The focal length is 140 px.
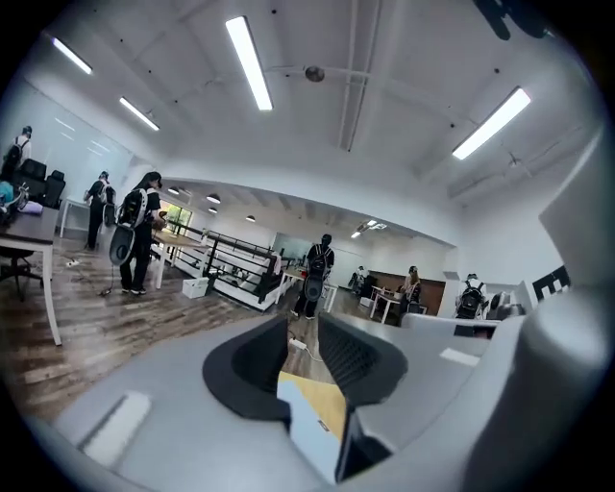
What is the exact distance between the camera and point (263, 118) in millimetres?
2404

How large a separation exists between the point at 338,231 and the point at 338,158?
3.72 metres

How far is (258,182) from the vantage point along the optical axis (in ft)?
8.88

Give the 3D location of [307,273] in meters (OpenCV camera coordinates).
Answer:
(0.059, 0.552, 2.665)

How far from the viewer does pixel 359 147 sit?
2.48 m

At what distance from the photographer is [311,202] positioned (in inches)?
103.98

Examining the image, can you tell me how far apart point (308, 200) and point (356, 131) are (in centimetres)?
151.6

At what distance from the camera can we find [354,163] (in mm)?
2594

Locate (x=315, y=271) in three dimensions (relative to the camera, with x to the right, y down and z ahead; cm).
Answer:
(19.9, 50.9, 263.1)

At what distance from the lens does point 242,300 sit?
2.37 meters

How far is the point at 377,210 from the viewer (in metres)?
2.46

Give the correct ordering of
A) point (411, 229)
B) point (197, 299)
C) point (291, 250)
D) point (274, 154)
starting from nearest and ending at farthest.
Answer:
1. point (197, 299)
2. point (411, 229)
3. point (274, 154)
4. point (291, 250)

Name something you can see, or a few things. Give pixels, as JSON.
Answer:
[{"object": "sheet", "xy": [312, 427]}, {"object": "table", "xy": [327, 396]}]

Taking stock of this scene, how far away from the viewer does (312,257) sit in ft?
8.86

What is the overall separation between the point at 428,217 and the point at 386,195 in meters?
0.99

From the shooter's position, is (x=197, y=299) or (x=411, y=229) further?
(x=411, y=229)

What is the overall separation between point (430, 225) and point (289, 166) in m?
3.05

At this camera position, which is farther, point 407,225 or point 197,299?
point 407,225
